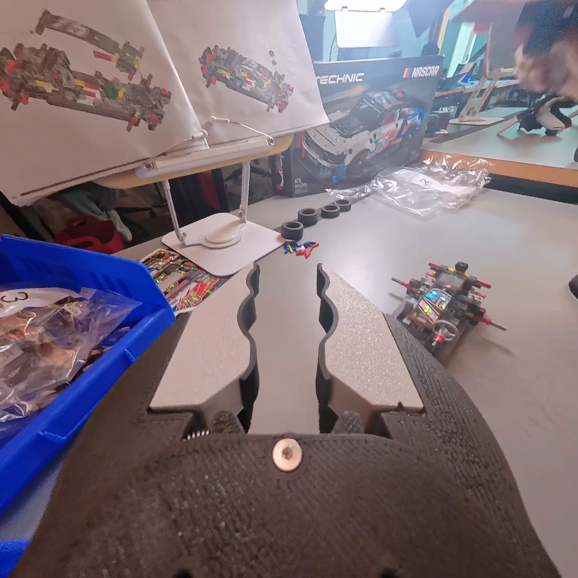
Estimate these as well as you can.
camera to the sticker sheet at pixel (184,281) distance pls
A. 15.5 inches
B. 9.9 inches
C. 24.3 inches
A.
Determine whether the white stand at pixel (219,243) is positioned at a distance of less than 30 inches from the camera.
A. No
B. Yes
B.
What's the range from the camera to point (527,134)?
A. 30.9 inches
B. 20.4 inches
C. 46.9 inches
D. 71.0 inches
A.
